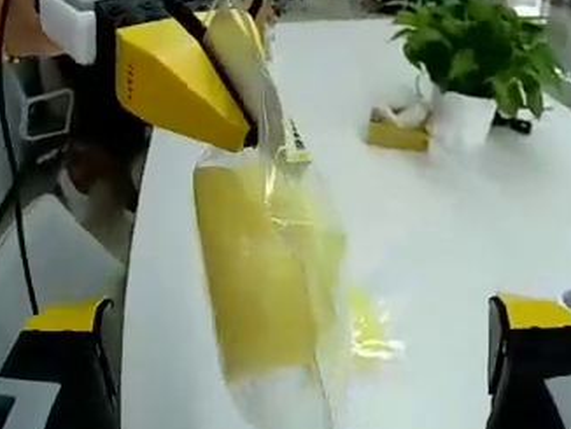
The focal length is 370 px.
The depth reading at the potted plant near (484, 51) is 21.8 inches.
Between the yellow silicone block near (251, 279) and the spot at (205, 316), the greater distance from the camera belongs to the spot at (205, 316).
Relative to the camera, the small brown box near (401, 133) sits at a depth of 27.7 inches.
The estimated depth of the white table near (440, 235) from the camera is 21.3 inches.
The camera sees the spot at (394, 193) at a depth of 24.5 inches.
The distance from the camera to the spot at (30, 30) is 6.5 inches.
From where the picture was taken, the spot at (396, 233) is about 21.7 inches away.
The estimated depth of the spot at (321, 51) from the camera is 48.8 inches.
